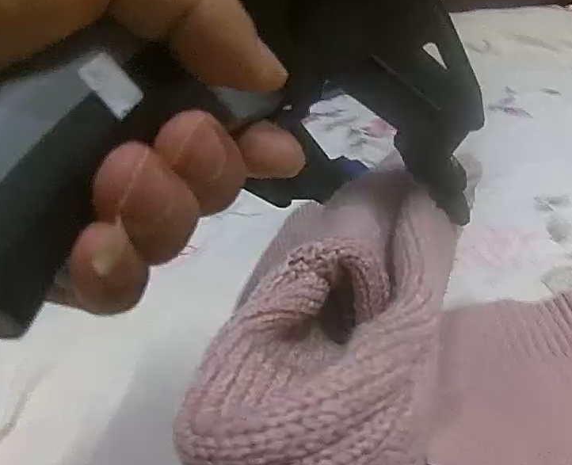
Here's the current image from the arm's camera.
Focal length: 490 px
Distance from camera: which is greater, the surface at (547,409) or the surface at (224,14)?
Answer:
The surface at (547,409).
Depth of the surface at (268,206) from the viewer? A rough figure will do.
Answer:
61 centimeters.
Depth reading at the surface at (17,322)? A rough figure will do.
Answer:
8 centimeters.
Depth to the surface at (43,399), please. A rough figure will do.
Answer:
37 centimeters.
